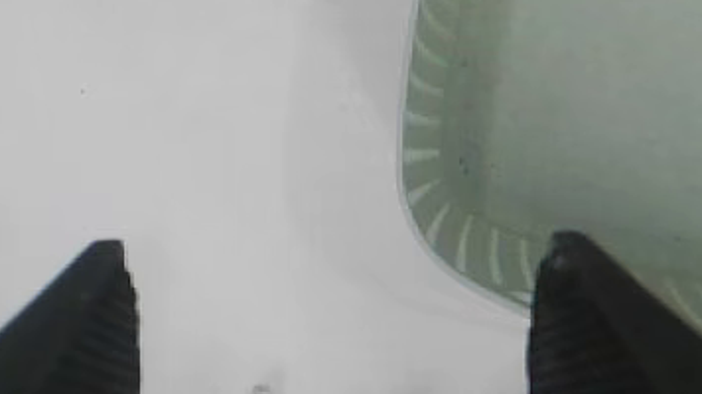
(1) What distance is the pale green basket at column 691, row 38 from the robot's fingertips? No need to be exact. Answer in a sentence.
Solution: The pale green basket is 261 mm away.
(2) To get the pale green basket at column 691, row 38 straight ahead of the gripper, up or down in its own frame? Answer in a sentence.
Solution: You'd move down.
